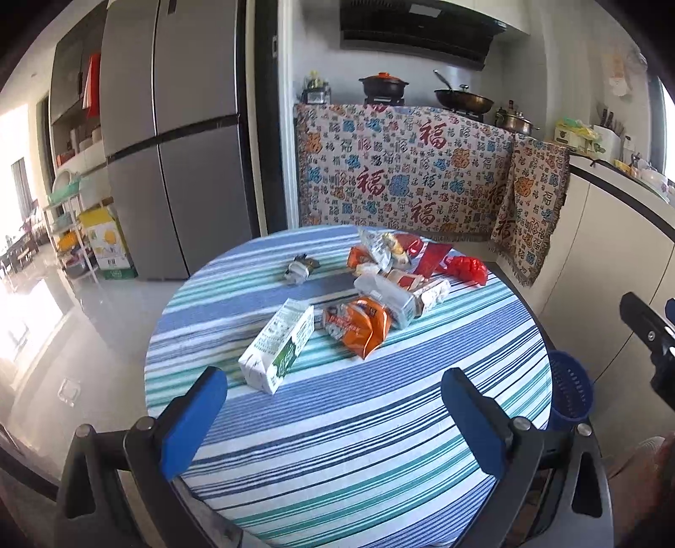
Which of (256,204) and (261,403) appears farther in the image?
(256,204)

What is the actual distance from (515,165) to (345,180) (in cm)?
80.1

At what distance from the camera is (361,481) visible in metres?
0.205

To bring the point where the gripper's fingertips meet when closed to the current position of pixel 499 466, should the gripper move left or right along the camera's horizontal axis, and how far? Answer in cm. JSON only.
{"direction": "right", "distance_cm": 5.0}

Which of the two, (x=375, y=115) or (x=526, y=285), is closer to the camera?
(x=375, y=115)

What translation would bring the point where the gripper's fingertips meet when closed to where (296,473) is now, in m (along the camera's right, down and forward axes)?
(-0.038, 0.154, 0.081)

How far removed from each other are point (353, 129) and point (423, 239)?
23.12 inches

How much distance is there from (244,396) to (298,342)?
100 millimetres

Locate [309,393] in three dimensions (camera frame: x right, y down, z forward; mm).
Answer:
(-29, 128, 292)

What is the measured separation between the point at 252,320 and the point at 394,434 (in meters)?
0.267

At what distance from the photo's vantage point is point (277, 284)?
1.530 ft

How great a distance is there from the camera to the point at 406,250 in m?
0.510

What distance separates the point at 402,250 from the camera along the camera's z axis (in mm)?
439

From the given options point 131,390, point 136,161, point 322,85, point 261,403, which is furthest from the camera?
point 322,85

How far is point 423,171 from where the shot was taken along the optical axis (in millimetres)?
975

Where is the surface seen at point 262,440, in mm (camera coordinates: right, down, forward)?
(-79, 167, 239)

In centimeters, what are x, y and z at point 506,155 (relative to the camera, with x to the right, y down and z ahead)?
(79.6, -61.2, 87.3)

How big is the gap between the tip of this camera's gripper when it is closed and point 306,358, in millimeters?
218

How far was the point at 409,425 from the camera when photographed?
0.835 feet

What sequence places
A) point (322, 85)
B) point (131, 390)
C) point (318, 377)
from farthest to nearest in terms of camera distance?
point (322, 85) → point (131, 390) → point (318, 377)

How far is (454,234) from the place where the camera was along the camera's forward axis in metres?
1.151

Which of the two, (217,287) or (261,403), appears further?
(217,287)

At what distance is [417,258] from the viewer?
0.538 meters

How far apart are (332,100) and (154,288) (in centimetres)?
159.5

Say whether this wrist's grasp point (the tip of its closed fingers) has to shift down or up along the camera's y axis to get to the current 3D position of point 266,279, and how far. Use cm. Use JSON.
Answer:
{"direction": "up", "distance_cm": 5.2}

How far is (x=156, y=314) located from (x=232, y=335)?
111.5cm

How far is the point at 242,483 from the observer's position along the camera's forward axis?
19.6cm
